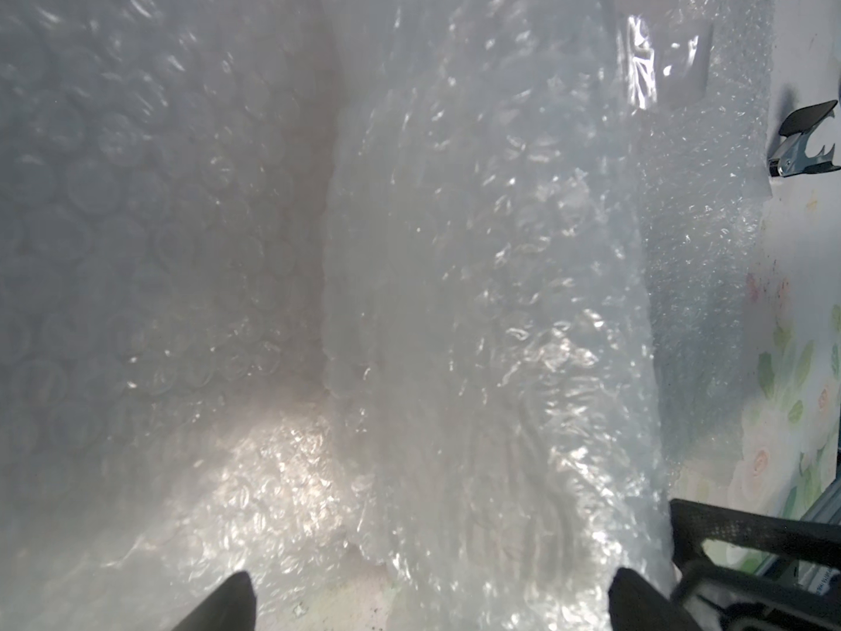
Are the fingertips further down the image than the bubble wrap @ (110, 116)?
Yes.
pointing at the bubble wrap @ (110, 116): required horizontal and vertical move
Left by 3.5 inches, up by 3.6 inches.
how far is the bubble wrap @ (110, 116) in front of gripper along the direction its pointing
2.4 inches.
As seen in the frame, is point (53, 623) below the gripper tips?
Yes.
